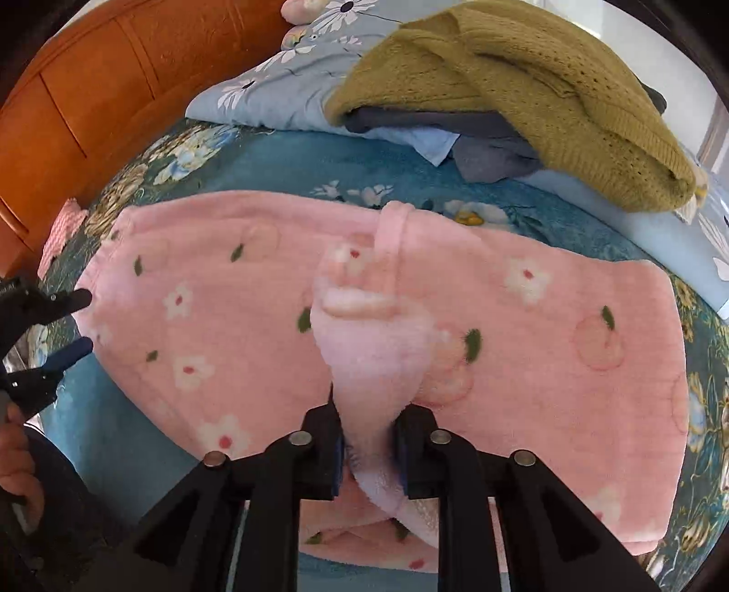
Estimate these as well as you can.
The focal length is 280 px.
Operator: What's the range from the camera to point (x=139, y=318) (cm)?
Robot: 21.3 cm
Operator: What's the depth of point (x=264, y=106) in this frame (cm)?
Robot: 35.7 cm
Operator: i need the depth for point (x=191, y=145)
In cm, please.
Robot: 44.4 cm
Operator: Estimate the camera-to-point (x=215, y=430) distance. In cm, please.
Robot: 15.1 cm
